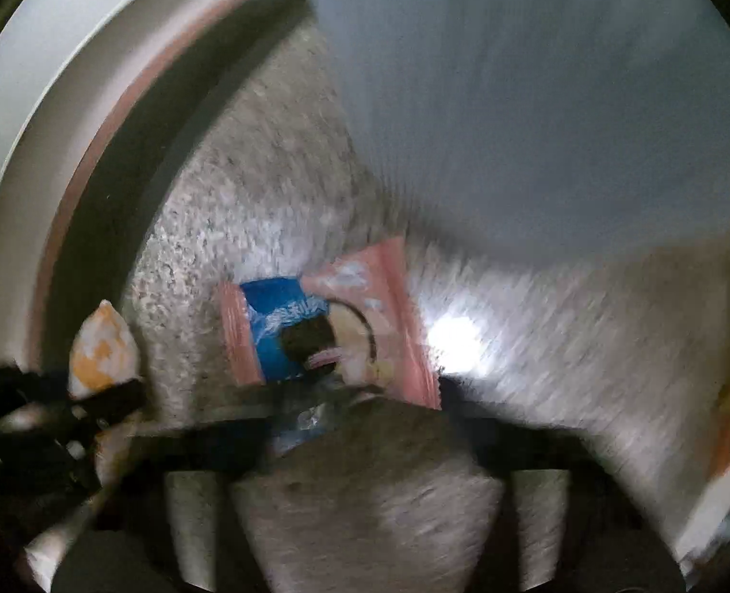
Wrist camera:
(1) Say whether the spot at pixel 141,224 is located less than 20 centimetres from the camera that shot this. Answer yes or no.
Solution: yes
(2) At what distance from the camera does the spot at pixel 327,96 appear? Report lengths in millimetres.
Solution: approximately 100 millimetres
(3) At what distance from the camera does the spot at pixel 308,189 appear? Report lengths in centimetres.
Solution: approximately 9.6 centimetres
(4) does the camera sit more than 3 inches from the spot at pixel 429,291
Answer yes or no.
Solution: yes
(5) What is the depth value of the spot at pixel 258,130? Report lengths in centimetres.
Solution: approximately 9.9 centimetres
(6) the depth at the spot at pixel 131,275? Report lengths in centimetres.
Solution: approximately 9.4 centimetres
